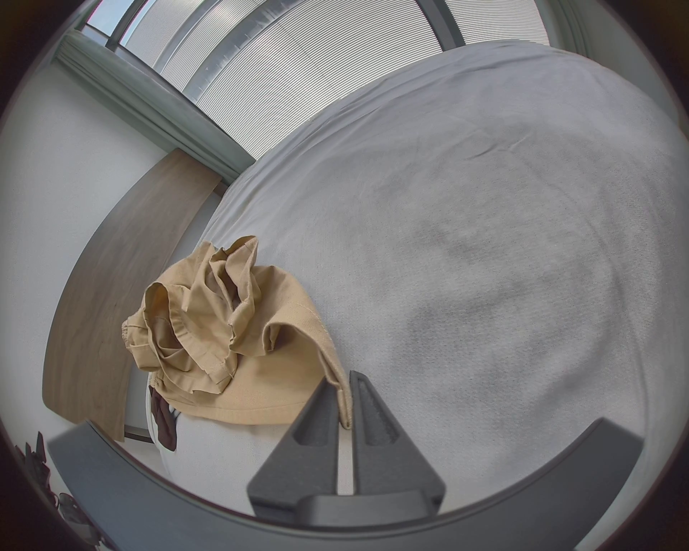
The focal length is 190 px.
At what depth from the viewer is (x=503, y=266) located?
89 millimetres

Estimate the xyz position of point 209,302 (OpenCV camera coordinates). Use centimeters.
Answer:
(-14.6, 2.9, 17.4)

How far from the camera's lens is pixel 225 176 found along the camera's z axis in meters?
1.02

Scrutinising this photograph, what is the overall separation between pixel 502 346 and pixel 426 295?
52 millimetres

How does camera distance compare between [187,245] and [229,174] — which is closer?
[187,245]

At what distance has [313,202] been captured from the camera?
24.5 centimetres

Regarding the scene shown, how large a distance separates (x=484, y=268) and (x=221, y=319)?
0.23 m

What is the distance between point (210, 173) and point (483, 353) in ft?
4.85

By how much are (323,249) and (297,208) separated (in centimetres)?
11.8

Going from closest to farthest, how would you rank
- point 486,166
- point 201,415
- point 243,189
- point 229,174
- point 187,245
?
point 486,166, point 201,415, point 243,189, point 187,245, point 229,174

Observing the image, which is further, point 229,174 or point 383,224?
point 229,174

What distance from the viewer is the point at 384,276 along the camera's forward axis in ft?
0.44

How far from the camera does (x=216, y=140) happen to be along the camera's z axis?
2.676 feet

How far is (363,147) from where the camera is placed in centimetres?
24.4

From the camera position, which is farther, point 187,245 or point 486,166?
point 187,245

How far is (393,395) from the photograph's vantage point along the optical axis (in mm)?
92

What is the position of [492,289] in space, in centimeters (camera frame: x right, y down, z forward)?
(8.4, 0.8, 8.8)

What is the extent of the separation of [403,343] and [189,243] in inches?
44.76

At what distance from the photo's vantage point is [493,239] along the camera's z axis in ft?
0.32

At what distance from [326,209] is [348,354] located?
0.17 metres

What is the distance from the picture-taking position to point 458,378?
0.256 feet

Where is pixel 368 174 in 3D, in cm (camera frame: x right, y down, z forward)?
(2.9, -12.0, 20.3)

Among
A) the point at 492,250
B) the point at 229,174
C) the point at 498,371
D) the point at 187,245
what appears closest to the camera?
the point at 498,371
